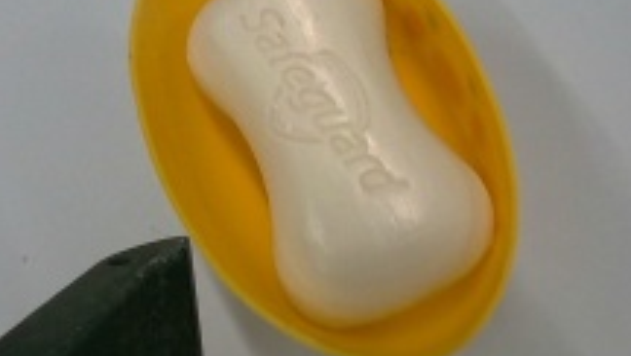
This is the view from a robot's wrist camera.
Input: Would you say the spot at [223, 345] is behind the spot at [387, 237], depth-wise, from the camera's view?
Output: yes
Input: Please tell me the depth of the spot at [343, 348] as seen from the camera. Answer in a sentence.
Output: The spot at [343, 348] sits about 135 mm away.
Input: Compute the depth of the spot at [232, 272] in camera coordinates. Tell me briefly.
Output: Estimated at 135 mm.
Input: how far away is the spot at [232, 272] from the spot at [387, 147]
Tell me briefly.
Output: Somewhere around 42 mm.
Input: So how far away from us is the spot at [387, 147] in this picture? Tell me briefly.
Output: 136 mm from the camera.
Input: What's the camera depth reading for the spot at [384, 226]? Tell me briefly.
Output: 132 mm or so.
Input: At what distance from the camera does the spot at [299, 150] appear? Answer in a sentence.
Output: It's about 140 mm away.
